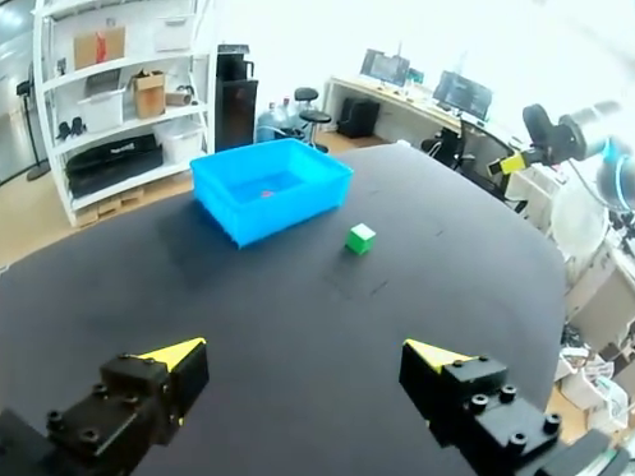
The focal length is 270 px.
Is the spot at pixel (288, 386) more remote from the camera than the spot at pixel (456, 318)?
1) Yes
2) No

2

Who's closer to the camera, the spot at pixel (491, 397) or the spot at pixel (276, 78)?
1) the spot at pixel (491, 397)
2) the spot at pixel (276, 78)

1

Could you work out the distance between the spot at pixel (456, 318) and the spot at pixel (171, 124)?
1) 126 cm
2) 210 cm
3) 585 cm
4) 351 cm

2

